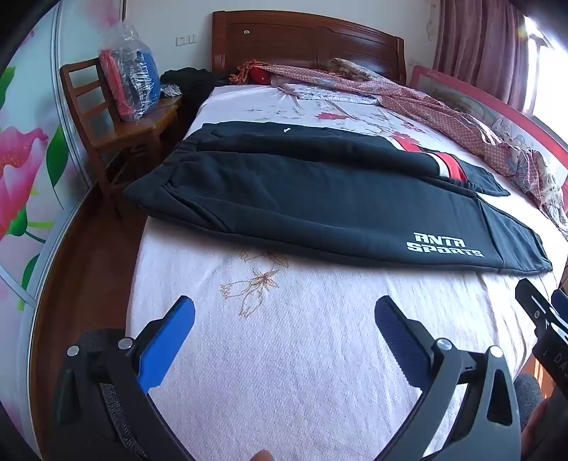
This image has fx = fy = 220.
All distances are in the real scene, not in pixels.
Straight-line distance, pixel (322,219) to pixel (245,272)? 10.8 centimetres
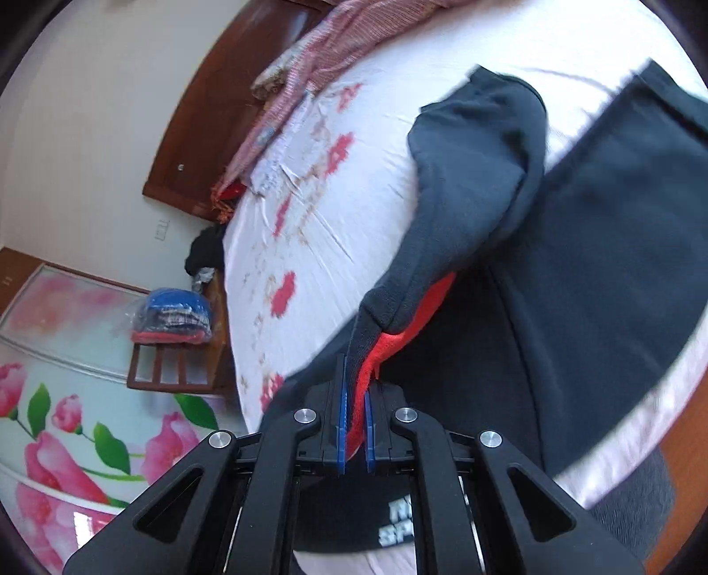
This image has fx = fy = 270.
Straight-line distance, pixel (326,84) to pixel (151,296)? 121.7 centimetres
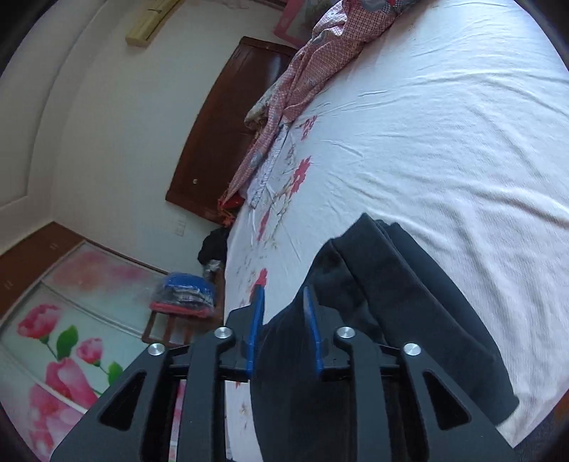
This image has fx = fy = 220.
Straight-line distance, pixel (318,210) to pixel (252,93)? 171.7 centimetres
